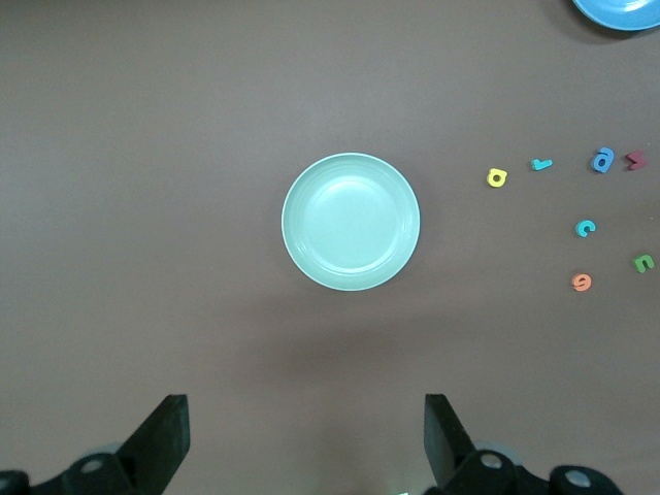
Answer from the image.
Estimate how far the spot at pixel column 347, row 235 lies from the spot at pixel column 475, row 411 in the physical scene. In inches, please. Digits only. 13.9
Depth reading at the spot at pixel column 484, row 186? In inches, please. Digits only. 23.0
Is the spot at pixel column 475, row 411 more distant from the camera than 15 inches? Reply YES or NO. YES
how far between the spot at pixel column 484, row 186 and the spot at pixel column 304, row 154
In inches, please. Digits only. 10.5
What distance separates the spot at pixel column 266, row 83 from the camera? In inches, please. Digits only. 22.3
